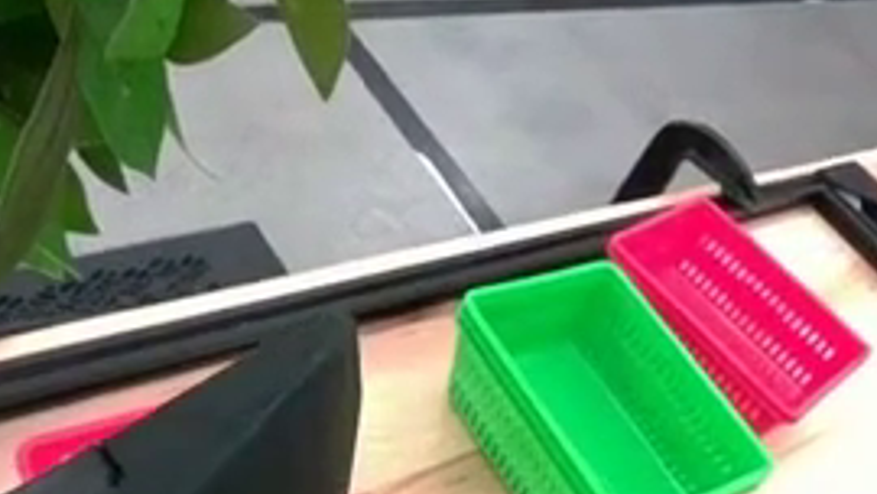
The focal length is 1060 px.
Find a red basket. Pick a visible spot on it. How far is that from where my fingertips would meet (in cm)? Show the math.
Where the fingertips would meet: at (628, 360), depth ≈ 11.0 cm
Red basket: at (774, 346), depth ≈ 70.2 cm
Ahead = object depth − fingertip depth = 70.2 − 11.0 = 59.2 cm
Right of the fingertips ≈ 15.3 cm
Down from the fingertips ≈ 9.4 cm
Straight-line distance = √(ahead² + right² + down²) = √(59.2² + 15.3² + 9.4²) = 61.9 cm
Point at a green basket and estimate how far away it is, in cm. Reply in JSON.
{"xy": [625, 453], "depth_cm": 60.1}
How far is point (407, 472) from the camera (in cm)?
53.9
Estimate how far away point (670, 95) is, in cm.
286.3
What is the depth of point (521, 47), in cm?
275.5
